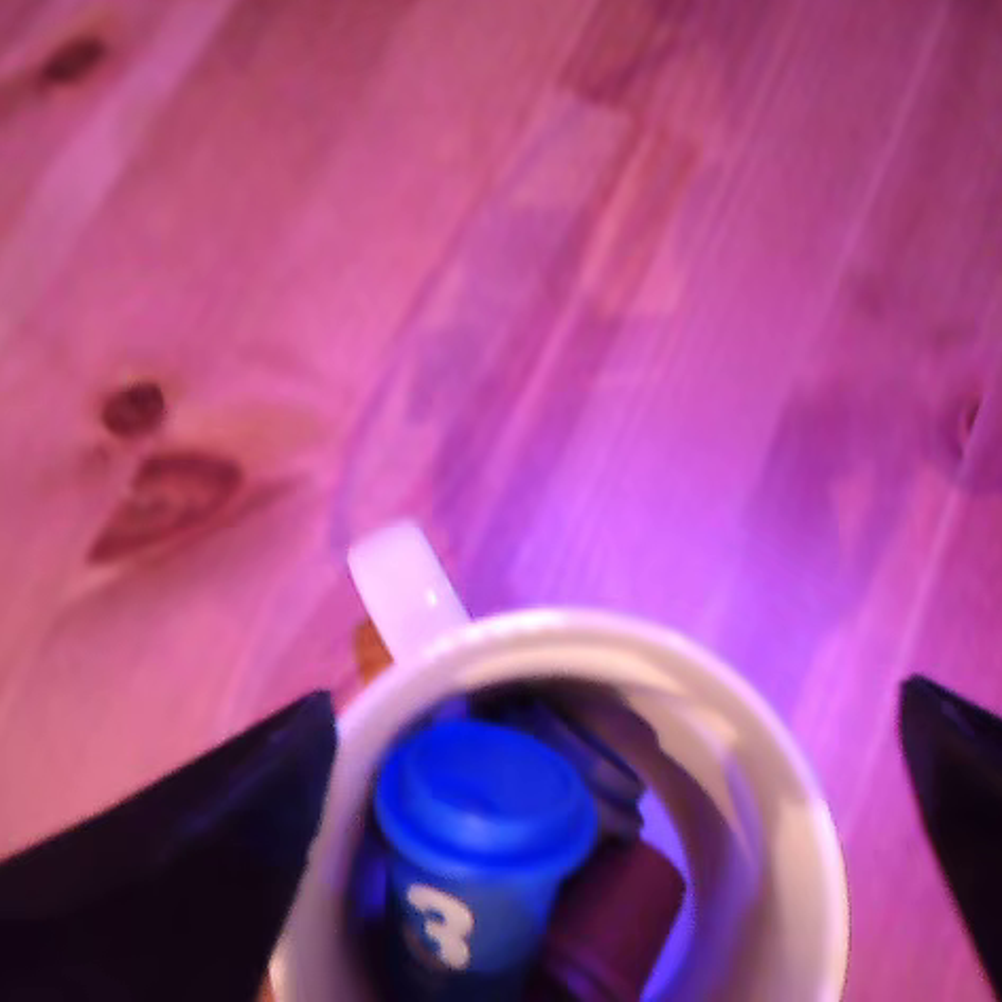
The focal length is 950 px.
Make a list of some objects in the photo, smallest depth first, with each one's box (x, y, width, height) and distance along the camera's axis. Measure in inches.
blue cup: [375, 720, 222, 282]; 5.7 in
dark plastic object: [530, 841, 156, 161]; 6.6 in
white mug: [271, 523, 578, 479]; 6.7 in

